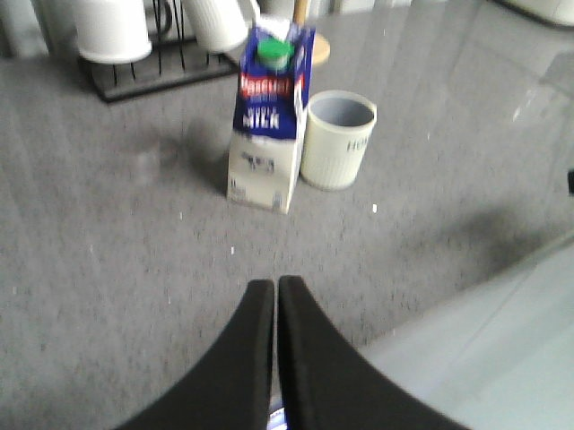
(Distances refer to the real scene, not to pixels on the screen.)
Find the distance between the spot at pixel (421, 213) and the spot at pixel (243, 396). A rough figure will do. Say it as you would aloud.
four hundred seventy-eight millimetres

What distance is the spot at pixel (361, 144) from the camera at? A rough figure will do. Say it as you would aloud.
five hundred eight millimetres

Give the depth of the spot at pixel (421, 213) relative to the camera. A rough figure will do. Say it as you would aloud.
five hundred fifteen millimetres

